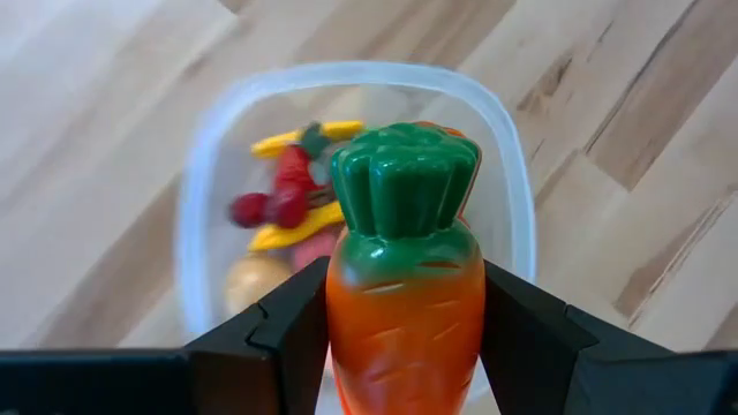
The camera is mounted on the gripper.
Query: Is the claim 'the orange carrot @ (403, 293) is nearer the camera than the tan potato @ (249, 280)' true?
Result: yes
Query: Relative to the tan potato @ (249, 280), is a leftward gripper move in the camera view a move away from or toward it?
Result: toward
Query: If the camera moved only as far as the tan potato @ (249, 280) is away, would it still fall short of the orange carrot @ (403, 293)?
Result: no
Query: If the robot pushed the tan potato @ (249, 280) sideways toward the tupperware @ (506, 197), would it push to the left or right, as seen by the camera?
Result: right
